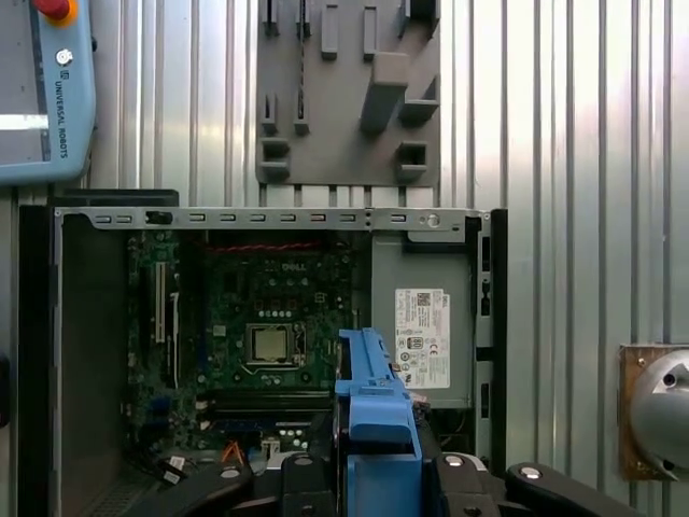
true distance the teach pendant at (44, 87) to the motherboard at (269, 324):
0.340 m.
the teach pendant at (44, 87) depth:
0.437 m.
the motherboard at (269, 324) observed depth:
0.464 m.
viewer distance to the blue bracket at (377, 400):
0.133 m.
depth to the spot at pixel (127, 344):
0.461 m.
the spot at pixel (62, 68) distance from lens:
0.433 m.
depth reading for the spot at pixel (540, 32):
0.496 m.
